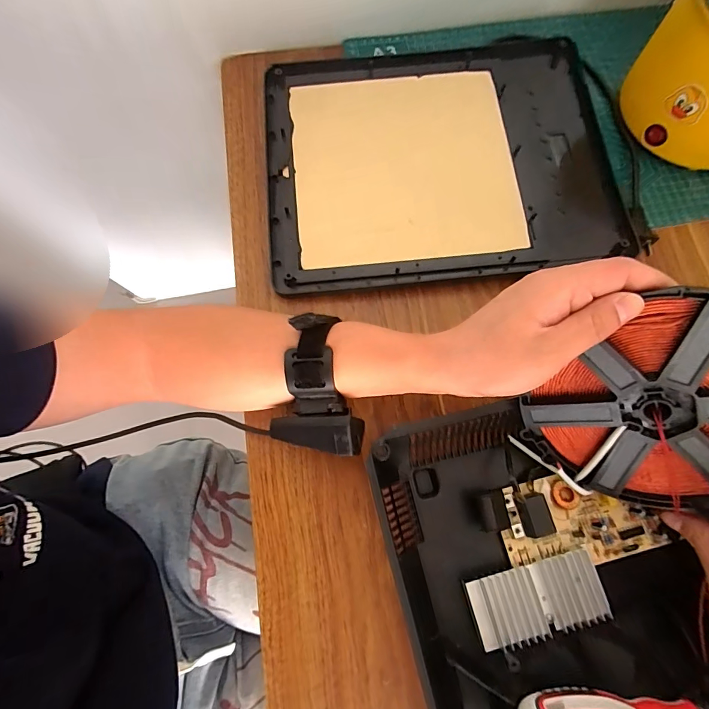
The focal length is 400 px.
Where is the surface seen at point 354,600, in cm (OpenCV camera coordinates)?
(0.0, 19.4, 31.2)

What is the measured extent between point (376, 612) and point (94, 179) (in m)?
0.802

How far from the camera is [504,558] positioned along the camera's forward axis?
308mm

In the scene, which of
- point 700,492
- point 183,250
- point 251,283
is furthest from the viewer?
point 183,250

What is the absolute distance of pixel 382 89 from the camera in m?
0.441

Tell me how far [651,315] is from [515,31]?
1.423 feet

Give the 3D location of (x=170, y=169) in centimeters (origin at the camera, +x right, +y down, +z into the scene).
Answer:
(-32.8, -32.9, 70.4)

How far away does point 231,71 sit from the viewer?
1.497 feet

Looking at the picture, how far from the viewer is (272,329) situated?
0.294 meters

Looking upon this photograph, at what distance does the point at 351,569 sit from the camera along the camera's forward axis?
31.8cm

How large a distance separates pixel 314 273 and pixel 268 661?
32.2 centimetres

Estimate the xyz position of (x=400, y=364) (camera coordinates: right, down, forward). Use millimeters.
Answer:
(31, 7, 266)

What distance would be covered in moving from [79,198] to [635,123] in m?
0.859

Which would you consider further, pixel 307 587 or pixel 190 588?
pixel 190 588

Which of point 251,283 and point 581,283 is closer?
point 581,283

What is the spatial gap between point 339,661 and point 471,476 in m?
0.179

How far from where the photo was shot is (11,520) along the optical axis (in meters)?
0.231

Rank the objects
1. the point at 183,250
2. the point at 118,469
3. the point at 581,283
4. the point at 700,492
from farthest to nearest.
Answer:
the point at 183,250 > the point at 118,469 > the point at 700,492 > the point at 581,283

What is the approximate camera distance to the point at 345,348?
0.917 ft

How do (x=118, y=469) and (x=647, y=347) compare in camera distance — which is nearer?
(x=647, y=347)

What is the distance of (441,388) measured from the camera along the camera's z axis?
0.868 ft

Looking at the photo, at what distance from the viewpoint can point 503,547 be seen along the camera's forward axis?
31.2cm

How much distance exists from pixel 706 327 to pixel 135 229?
0.884 m
